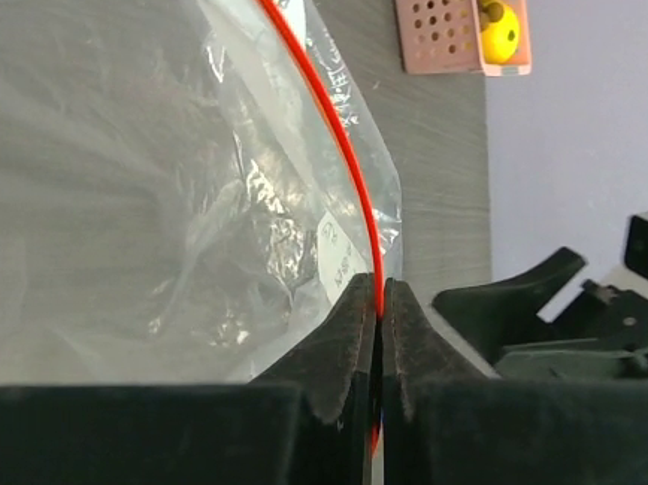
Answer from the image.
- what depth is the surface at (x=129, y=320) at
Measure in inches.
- The surface at (x=129, y=320) has a depth from the camera of 11.8 in.
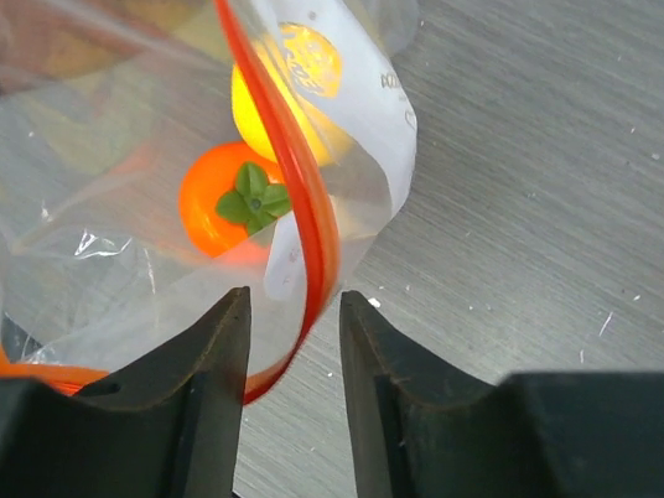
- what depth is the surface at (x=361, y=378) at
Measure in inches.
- The surface at (x=361, y=378) has a depth from the camera of 3.9 in.
